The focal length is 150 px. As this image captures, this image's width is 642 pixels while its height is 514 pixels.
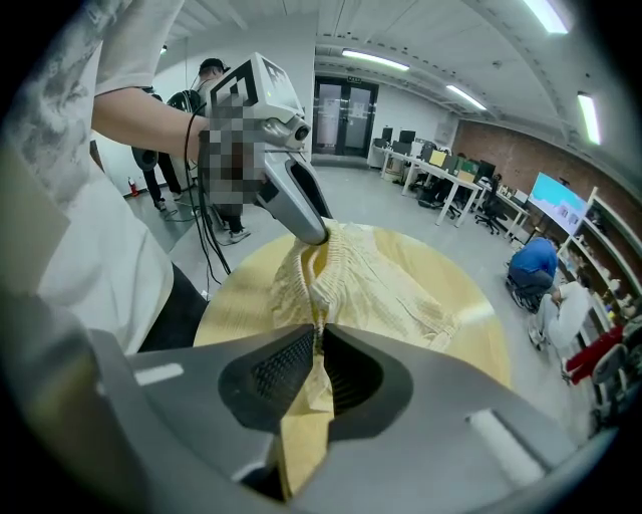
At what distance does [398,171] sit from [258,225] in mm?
3691

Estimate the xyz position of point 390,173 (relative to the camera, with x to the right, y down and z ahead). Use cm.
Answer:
(181.7, -201.1, 350.0)

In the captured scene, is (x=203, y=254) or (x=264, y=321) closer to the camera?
(x=264, y=321)

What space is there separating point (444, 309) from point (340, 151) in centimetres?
530.5

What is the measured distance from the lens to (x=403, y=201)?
2.61 meters

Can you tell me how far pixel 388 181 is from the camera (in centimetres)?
354.5

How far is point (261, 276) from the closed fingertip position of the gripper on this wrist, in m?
0.20

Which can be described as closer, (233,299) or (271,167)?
(271,167)

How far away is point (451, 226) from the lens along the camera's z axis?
207.3 centimetres

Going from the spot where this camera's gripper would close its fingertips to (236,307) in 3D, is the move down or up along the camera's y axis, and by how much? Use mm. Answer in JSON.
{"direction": "down", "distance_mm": 46}

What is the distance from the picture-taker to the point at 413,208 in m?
2.42

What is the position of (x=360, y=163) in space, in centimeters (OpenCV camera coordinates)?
(129.4, -286.3, 449.1)

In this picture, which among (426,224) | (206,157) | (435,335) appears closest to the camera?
(206,157)

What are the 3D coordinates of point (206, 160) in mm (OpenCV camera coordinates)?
(-114, -89, 114)

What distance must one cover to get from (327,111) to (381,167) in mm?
2460

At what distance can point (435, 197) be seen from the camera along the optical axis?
2.44m

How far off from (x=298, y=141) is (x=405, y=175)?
4277 mm

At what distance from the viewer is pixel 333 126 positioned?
12.670ft

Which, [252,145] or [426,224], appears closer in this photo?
[252,145]

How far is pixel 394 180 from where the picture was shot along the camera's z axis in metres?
3.56

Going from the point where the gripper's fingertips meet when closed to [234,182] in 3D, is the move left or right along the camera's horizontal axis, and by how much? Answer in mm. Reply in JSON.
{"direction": "left", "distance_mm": 79}

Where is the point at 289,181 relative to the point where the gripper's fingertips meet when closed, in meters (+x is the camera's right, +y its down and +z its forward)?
(-0.023, -0.117, 0.025)

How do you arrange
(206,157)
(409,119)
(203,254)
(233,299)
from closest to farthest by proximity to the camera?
(206,157) < (233,299) < (203,254) < (409,119)

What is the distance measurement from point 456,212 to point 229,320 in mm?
3864

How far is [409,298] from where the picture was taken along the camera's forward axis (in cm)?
24.1

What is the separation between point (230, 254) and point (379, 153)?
514.2 centimetres

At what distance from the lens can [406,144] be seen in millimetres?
2471
